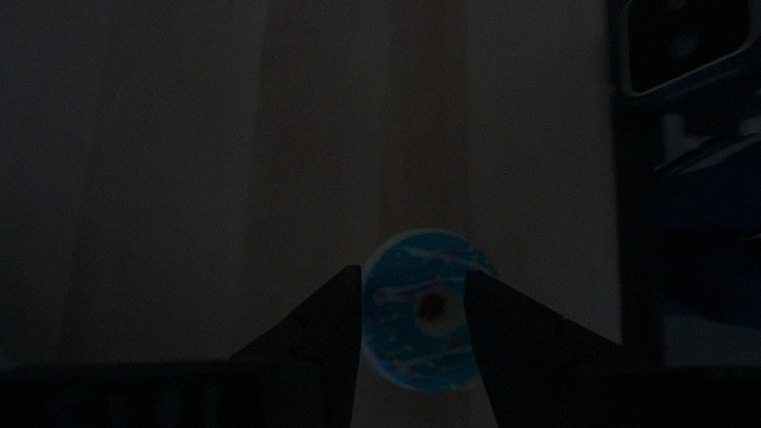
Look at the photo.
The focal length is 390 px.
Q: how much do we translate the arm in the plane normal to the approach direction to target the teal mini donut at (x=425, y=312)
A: 0.002 m right and 0.007 m down should do it.
